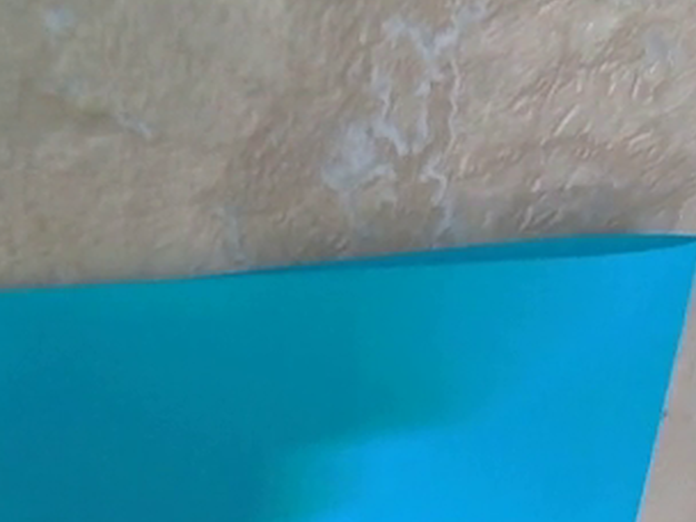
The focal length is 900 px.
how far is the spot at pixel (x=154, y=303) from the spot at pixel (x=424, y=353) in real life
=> ~0.036 m
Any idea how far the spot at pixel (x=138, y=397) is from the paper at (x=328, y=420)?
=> roughly 0.024 m
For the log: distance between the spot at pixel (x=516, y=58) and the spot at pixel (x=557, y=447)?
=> About 0.057 m apart.
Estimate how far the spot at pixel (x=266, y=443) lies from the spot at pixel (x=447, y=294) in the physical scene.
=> Approximately 0.028 m.
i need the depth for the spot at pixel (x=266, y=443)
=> 0.103 m from the camera.
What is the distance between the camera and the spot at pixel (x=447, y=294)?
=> I'd say 0.110 m.
